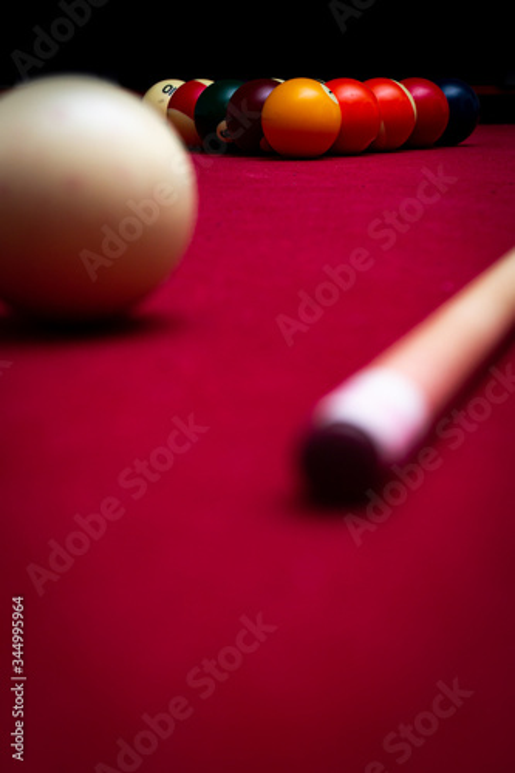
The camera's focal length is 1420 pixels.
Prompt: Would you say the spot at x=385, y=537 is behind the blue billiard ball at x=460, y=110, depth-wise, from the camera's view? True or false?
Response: false

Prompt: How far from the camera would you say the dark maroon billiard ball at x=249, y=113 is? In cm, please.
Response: 109.3 centimeters

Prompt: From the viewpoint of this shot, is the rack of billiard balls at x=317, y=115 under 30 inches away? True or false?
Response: false

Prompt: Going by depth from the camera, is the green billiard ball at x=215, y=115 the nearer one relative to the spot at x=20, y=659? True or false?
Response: false

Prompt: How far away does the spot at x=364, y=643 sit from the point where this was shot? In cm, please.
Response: 50.3 centimeters

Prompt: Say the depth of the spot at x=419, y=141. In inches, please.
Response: 45.8 inches

